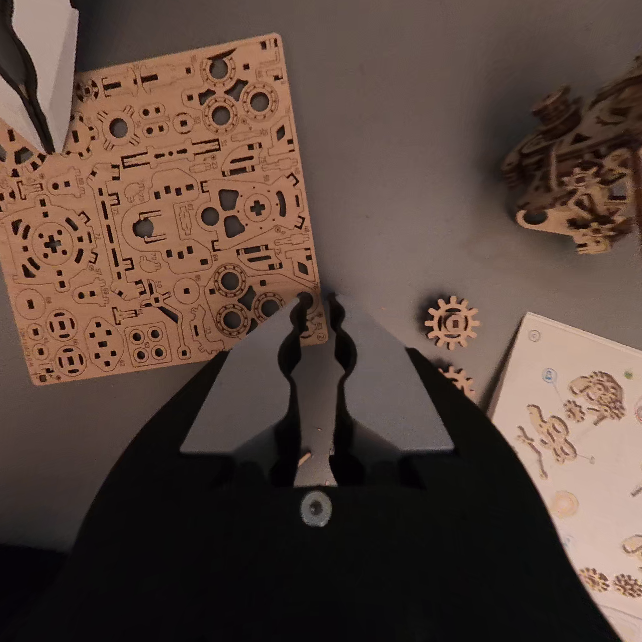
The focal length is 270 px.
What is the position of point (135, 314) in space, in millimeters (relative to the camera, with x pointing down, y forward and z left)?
(-4, 157, 108)

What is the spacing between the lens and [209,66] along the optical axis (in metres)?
0.145

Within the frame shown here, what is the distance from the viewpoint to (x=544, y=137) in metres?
0.122

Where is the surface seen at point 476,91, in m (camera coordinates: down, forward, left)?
(-0.122, 0.143, -0.083)

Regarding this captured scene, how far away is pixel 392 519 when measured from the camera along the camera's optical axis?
0.159 ft

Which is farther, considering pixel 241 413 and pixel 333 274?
pixel 333 274

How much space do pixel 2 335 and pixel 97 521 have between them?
19.0 centimetres

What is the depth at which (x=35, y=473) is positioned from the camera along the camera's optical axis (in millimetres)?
172

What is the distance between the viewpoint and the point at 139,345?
16.0cm

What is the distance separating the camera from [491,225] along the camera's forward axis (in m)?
0.149

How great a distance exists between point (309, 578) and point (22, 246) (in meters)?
0.221

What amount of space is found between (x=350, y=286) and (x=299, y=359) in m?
0.062

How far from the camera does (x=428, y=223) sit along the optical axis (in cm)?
15.0

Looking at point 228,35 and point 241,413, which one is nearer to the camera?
point 241,413

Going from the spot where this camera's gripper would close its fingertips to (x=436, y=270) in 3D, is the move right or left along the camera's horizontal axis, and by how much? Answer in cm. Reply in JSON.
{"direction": "right", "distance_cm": 6.7}

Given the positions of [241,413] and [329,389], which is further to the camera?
[329,389]

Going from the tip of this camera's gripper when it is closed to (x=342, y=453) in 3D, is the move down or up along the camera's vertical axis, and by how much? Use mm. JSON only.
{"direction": "down", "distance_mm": 93}

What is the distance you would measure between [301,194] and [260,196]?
0.076 ft

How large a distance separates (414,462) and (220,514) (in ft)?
0.137

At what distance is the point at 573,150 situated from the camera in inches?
4.22

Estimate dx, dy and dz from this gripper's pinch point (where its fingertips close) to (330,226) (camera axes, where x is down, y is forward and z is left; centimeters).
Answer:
(-4.0, -0.1, -0.7)

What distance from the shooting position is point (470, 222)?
0.149m

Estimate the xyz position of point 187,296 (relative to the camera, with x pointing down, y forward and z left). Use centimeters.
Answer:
(-1.4, 15.6, 7.8)

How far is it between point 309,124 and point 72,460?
0.248 m

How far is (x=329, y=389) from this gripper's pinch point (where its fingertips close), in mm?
55
